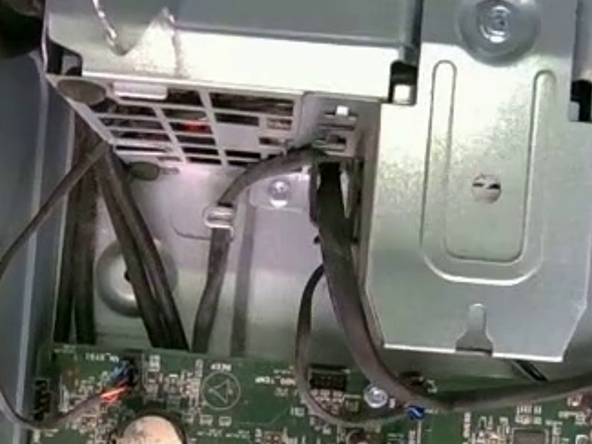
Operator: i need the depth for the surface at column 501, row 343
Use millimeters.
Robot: 153 millimeters
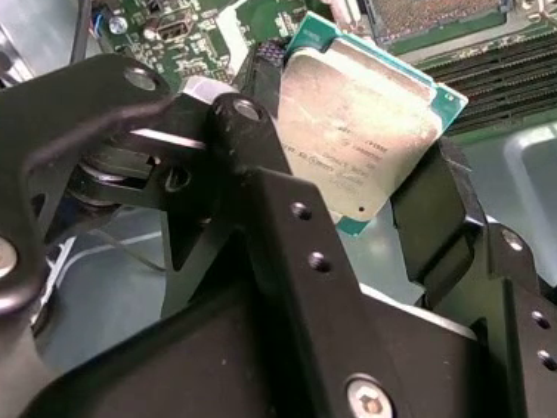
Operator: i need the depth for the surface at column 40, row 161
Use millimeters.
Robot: 83 millimeters
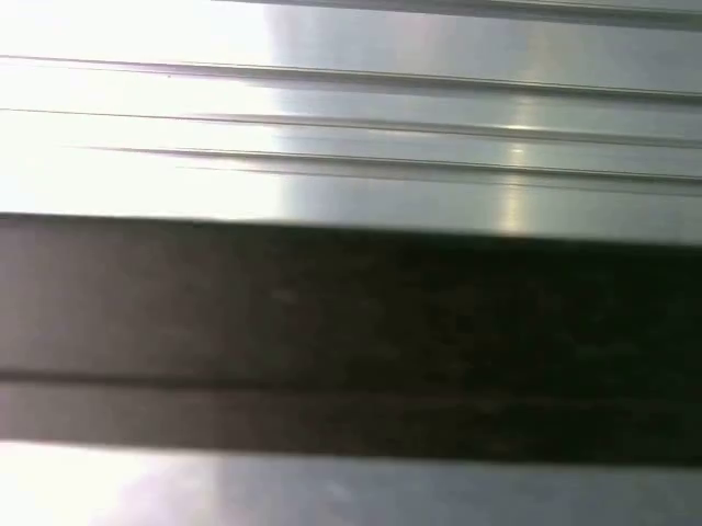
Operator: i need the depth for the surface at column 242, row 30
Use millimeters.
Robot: 202 millimeters
